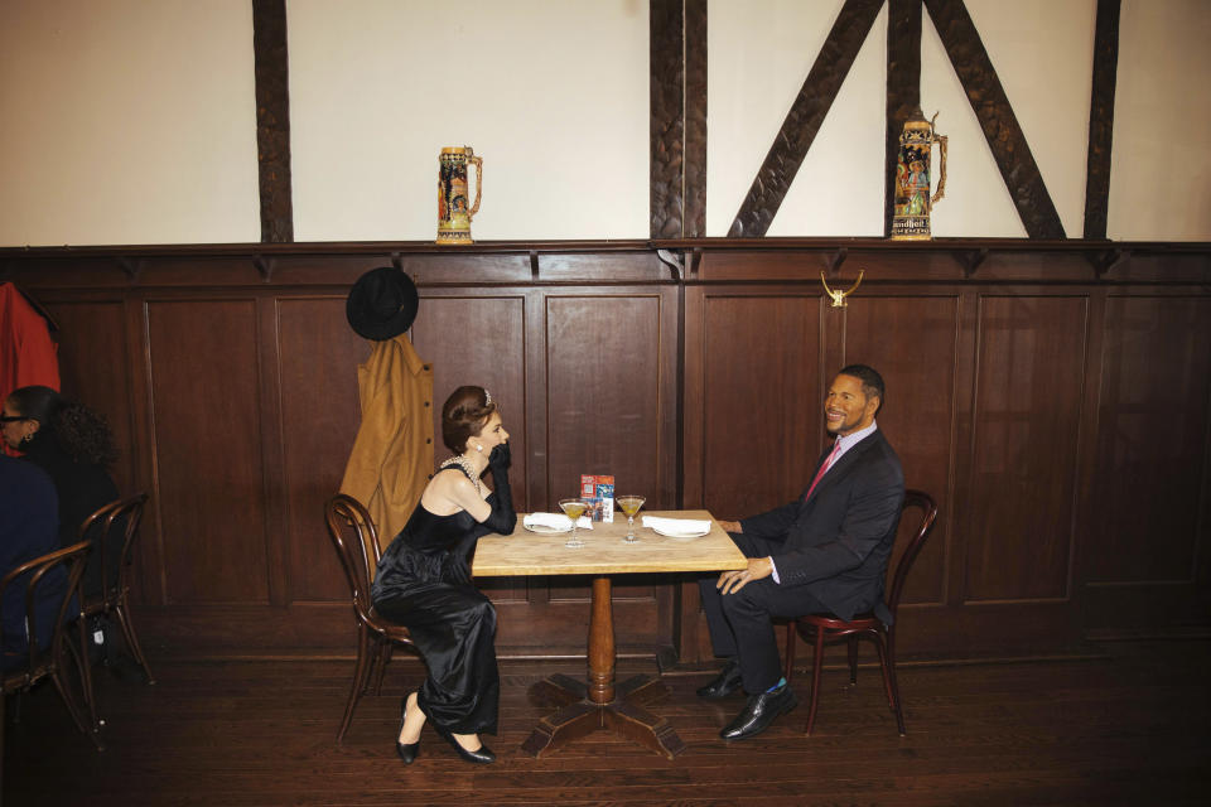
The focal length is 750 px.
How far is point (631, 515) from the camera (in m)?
3.152
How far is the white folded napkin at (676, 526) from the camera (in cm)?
318.9
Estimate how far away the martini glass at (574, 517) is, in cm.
302.9
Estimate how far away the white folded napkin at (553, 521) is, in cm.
327.1
